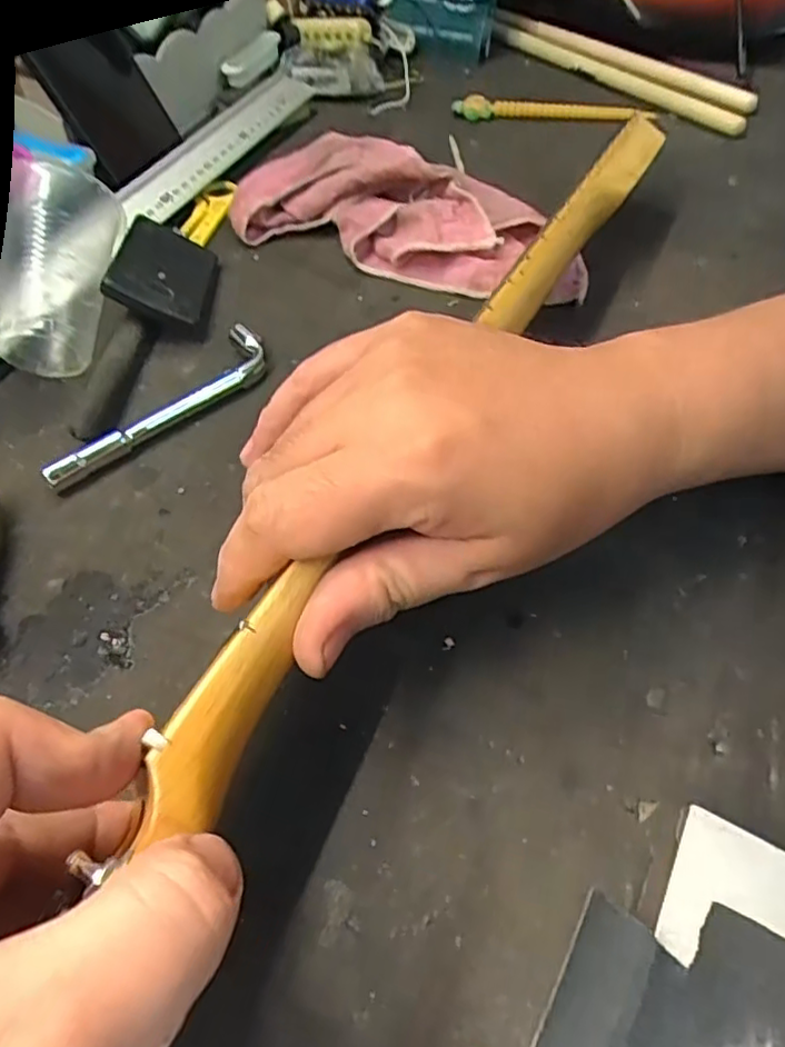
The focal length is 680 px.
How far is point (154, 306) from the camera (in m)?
0.34
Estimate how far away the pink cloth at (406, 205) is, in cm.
42.8
